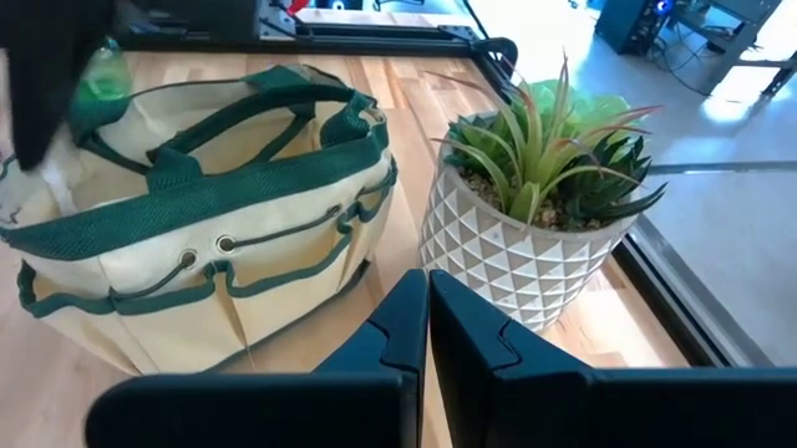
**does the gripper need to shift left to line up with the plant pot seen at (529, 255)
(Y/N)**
N

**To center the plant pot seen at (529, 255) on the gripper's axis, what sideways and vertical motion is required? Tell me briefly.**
It's 6.6 centimetres right and 4.3 centimetres down.

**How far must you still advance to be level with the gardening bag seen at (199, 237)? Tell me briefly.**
Around 8.5 centimetres to go.

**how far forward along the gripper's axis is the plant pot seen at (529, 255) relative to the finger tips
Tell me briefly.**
Close to 11.4 centimetres.

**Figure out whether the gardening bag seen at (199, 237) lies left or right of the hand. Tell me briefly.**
Going by the photo, left.

